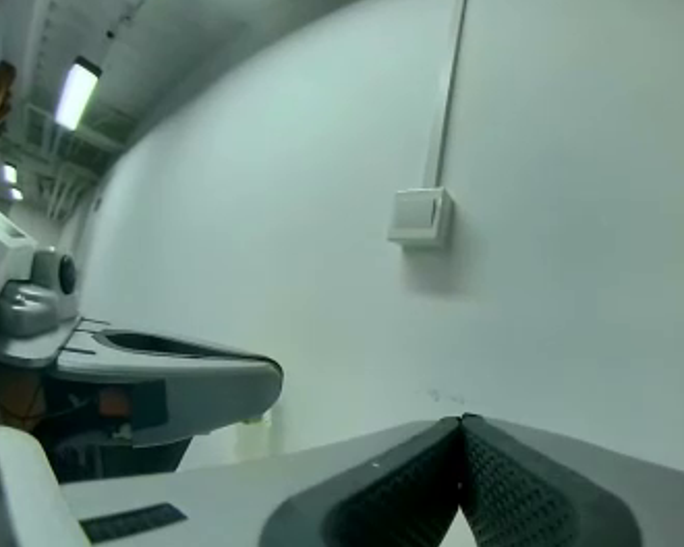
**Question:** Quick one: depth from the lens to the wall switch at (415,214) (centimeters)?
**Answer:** Around 45.7cm.

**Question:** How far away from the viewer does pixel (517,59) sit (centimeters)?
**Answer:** Pixel (517,59) sits about 44.5cm away.

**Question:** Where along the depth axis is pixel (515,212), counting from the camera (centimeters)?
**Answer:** About 39.6cm from the camera.

